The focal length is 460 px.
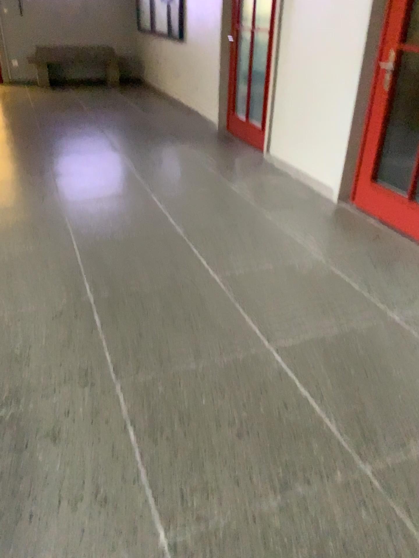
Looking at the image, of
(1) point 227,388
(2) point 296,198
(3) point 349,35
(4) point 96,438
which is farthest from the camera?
(2) point 296,198

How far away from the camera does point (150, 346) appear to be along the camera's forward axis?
6.68 feet

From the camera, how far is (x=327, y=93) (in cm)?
355

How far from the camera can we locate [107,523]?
4.41 feet

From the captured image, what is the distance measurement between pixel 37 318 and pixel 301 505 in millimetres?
1443

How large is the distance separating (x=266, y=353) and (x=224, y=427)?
0.45 metres

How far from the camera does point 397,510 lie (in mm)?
1391

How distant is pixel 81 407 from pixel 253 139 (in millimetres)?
3826

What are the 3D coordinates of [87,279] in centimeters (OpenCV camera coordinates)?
(-66, 3, 252)

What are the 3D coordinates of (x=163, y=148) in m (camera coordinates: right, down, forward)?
(-0.46, -1.29, 4.78)

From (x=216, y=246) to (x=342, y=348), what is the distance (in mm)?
1128

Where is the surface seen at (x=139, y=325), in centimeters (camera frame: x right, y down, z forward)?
(-32, 24, 217)

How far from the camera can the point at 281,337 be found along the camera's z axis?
211 centimetres

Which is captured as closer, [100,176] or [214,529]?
[214,529]

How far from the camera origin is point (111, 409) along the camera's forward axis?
5.64ft

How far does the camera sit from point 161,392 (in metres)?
1.80

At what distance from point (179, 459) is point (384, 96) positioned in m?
2.87

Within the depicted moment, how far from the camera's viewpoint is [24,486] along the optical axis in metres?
1.45

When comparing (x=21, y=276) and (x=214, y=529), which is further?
(x=21, y=276)

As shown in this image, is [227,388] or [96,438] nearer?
[96,438]

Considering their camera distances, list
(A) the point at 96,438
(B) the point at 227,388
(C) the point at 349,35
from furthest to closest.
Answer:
(C) the point at 349,35, (B) the point at 227,388, (A) the point at 96,438

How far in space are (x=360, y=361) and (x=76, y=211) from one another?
2244mm

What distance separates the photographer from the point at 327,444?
1.60 meters
